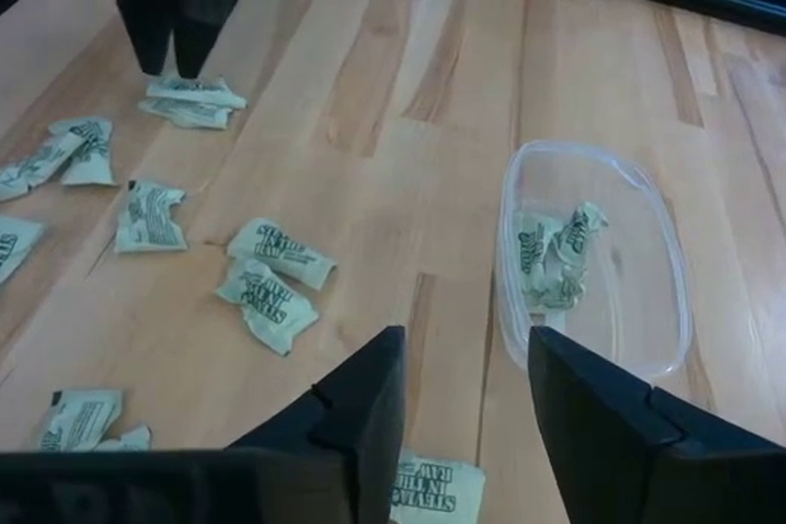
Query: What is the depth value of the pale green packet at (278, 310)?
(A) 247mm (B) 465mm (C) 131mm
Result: (A)
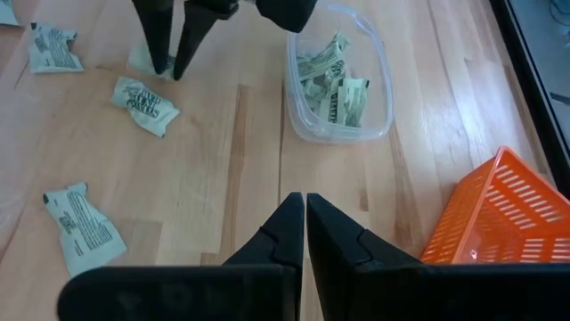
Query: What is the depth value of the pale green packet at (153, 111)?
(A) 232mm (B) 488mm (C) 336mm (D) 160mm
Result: (A)
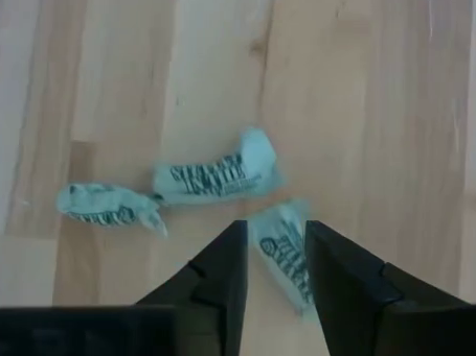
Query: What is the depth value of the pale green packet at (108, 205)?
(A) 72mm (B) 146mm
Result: (B)
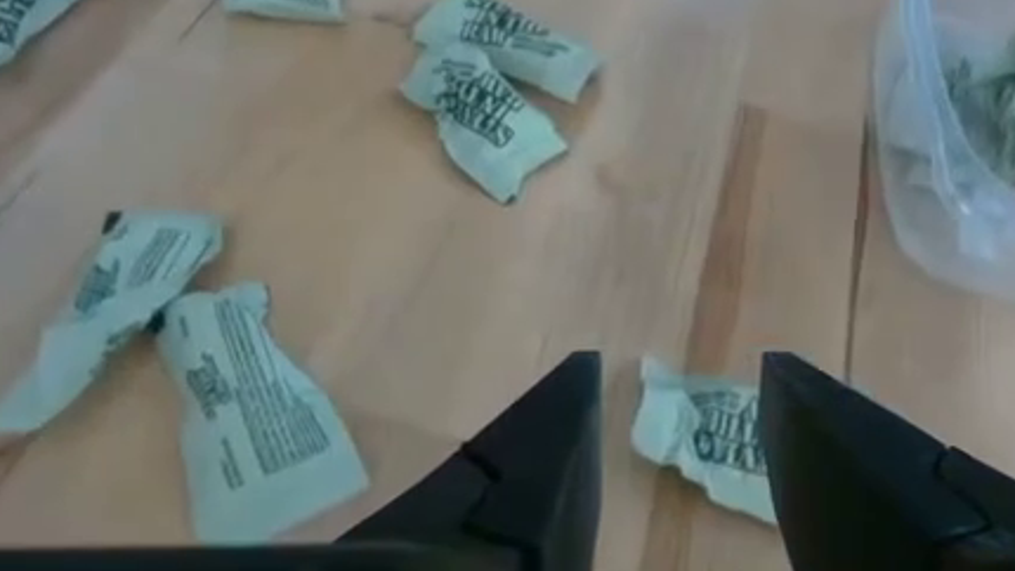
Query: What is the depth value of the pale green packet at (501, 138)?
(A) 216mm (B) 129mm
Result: (A)
